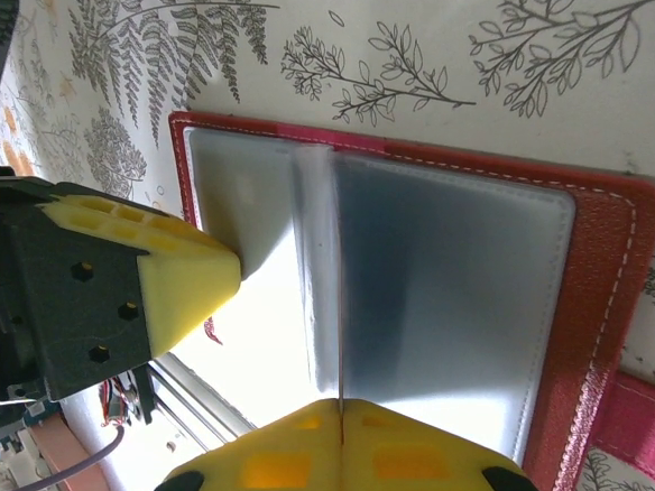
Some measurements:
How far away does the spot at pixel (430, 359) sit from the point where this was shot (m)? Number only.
0.122
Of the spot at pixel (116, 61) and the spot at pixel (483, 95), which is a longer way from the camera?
spot at pixel (116, 61)
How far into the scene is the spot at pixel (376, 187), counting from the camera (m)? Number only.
0.115
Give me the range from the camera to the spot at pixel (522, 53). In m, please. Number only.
0.083
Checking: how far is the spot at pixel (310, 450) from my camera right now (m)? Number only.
0.070
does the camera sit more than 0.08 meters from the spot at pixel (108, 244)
yep
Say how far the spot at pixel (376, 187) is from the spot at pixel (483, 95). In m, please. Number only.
0.035
